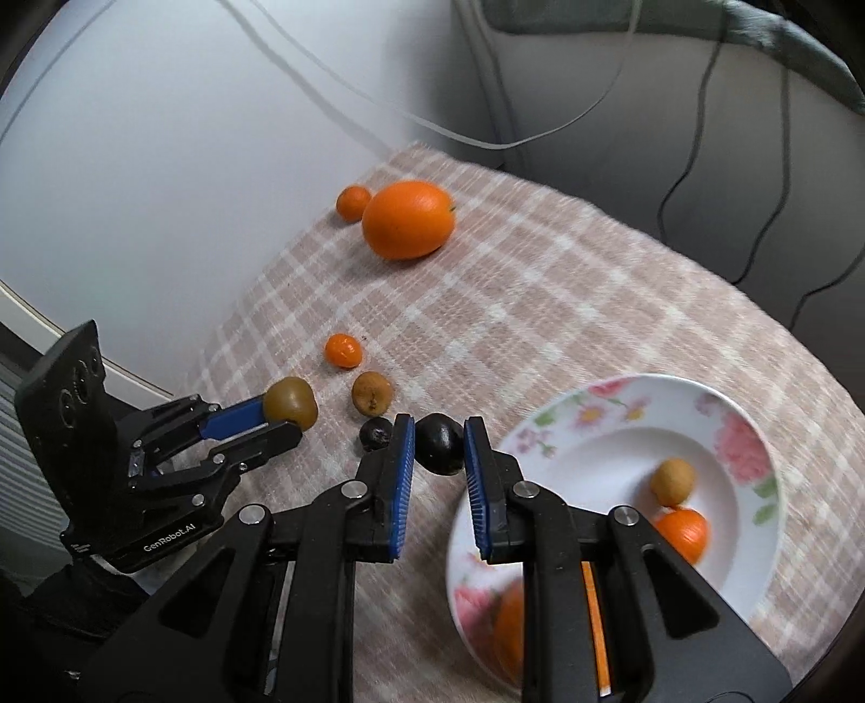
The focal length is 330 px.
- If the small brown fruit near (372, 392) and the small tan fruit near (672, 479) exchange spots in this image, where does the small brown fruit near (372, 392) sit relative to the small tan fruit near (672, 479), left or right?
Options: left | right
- right
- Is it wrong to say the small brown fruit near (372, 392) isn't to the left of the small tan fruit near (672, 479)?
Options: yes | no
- yes
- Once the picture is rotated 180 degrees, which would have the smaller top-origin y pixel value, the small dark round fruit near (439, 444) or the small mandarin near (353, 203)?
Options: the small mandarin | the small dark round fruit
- the small dark round fruit
